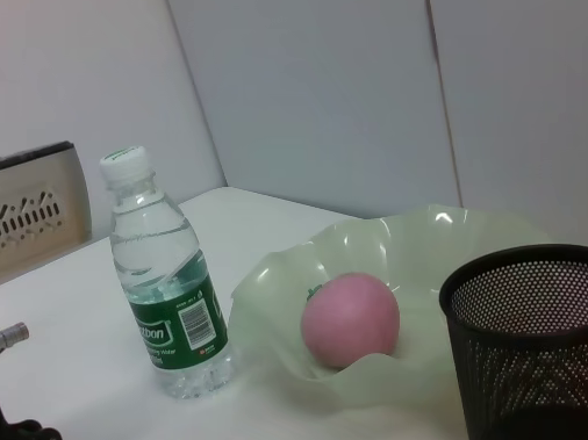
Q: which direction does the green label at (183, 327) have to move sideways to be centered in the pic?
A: Right
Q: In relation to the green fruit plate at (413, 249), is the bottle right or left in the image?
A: Left
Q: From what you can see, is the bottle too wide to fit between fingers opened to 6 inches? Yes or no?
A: No
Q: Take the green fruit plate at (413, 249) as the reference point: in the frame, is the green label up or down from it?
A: Down
